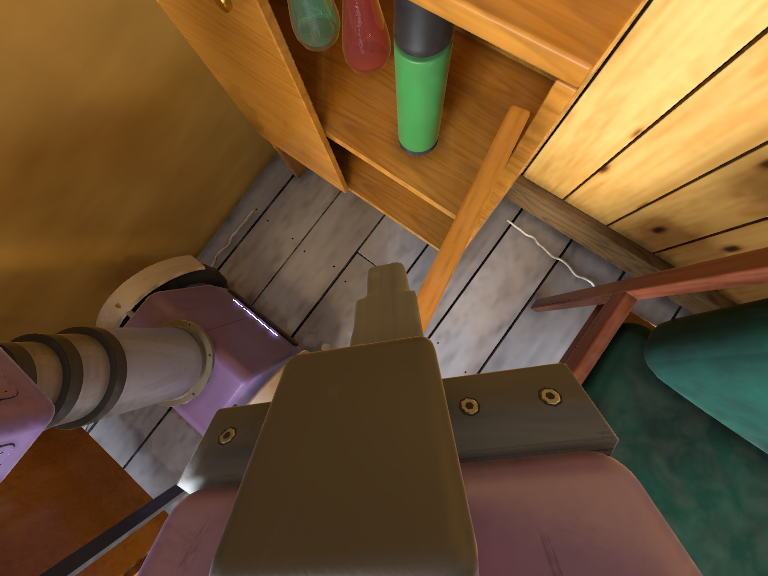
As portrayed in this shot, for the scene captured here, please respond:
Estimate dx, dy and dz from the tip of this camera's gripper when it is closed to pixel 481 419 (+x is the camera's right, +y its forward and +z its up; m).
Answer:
(0.018, -0.097, -0.031)

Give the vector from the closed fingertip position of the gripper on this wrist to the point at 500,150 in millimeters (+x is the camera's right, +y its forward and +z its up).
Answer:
(89, 61, 107)

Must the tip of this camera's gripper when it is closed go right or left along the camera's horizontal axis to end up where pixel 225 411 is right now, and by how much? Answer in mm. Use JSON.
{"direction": "left", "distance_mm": 48}

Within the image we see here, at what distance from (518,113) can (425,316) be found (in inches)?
7.05

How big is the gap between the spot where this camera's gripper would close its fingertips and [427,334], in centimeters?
84.7

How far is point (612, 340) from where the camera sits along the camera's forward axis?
0.533 meters

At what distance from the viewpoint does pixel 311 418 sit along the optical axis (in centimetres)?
4.5

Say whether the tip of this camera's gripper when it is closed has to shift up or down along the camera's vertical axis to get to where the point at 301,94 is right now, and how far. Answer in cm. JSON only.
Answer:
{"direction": "up", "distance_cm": 31.7}

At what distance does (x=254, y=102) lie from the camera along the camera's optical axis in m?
0.623

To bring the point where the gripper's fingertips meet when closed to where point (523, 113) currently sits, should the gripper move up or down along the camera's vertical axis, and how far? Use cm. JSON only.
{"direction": "up", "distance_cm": 13.8}

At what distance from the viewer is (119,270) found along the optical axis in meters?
0.866

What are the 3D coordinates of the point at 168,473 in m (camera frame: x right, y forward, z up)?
(-0.764, 0.984, -0.657)

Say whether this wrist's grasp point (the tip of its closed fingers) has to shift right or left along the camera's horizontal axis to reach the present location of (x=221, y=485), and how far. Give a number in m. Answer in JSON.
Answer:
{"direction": "left", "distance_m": 0.040}

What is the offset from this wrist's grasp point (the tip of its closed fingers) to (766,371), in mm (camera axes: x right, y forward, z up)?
(424, 152, -95)

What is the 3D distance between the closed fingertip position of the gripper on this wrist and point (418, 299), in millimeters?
56

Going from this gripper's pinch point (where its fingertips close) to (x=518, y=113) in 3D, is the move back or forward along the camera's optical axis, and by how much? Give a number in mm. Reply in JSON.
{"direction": "forward", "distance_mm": 64}

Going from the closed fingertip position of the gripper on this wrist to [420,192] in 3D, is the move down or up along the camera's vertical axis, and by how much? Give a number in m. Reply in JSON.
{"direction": "up", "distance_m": 0.179}

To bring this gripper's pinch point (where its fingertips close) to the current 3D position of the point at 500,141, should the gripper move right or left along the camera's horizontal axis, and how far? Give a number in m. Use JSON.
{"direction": "right", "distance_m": 0.089}
